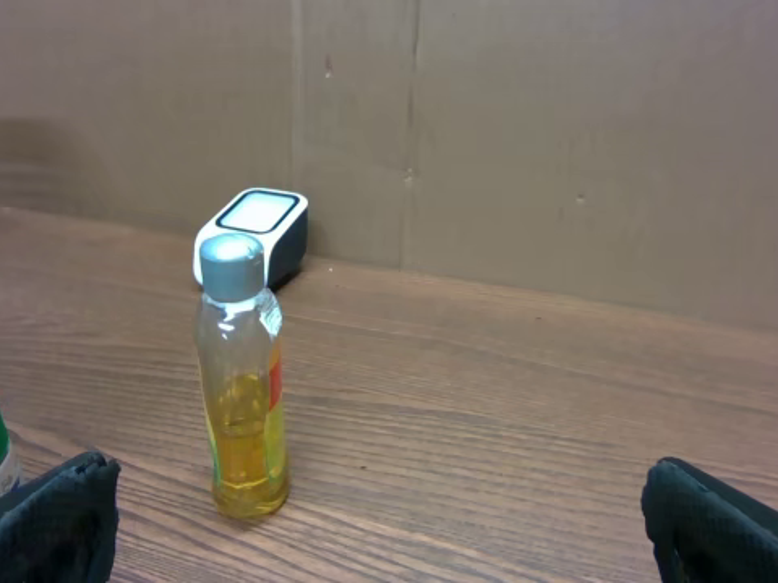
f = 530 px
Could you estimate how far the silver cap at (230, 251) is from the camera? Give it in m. ~0.254m
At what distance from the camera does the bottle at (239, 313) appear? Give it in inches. ~10.4in
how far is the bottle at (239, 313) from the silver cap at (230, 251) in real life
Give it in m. ~0.031m
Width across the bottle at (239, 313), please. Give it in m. ~0.040m
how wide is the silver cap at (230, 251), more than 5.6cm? no
